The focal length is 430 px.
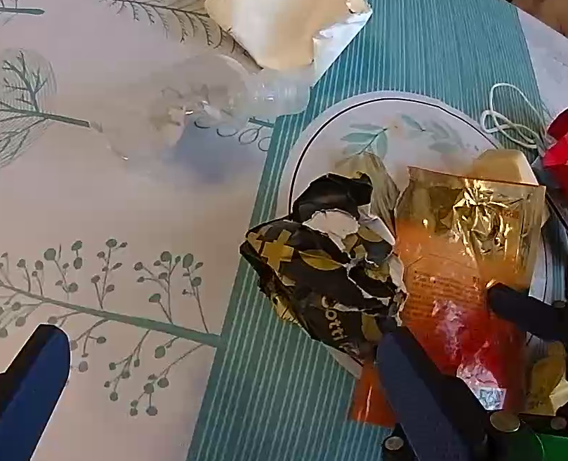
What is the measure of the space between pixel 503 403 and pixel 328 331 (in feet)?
0.414

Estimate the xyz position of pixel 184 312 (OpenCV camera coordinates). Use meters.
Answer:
(-0.047, 0.040, 0.202)

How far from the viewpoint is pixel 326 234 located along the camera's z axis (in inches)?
7.08

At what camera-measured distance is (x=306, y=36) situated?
0.235 m

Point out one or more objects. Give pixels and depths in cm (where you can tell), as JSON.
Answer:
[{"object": "foil bag", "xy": [465, 245], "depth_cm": 22.8}, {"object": "crumpled white paper bag", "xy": [287, 12], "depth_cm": 23.0}, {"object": "crushed clear bottle", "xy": [204, 102]}]

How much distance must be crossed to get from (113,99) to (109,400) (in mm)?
167

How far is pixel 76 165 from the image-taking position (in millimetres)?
214

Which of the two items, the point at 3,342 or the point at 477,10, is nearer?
the point at 3,342

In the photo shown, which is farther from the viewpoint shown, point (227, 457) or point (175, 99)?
point (175, 99)

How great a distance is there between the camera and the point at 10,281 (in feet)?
0.605

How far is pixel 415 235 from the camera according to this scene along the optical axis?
0.230 metres

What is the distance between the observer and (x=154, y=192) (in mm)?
219

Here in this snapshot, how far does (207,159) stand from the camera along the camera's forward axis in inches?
9.16

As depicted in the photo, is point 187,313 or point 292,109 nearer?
point 187,313

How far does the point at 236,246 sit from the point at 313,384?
0.261 feet

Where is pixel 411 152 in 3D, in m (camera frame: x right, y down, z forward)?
(0.082, -0.049, 0.268)

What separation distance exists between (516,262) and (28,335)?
262mm

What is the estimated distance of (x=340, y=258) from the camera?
0.579ft
